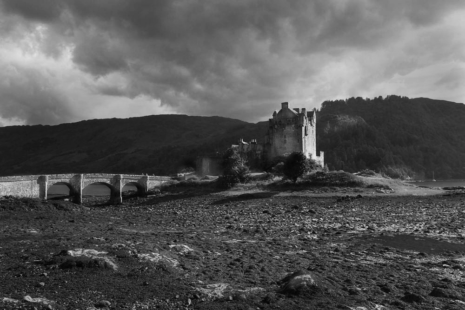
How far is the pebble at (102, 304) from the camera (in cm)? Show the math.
Opposite edges: (95, 304), (111, 303)
Real size: about 37.7 cm
Size in pixels = sqrt((111 - 95)^2 + (304 - 303)^2) = 16 px
Focal length: about 360 px
Distance from the camera = focal length * real size / size in pixels = 360 * 37.7 / 16 = 848.3 cm
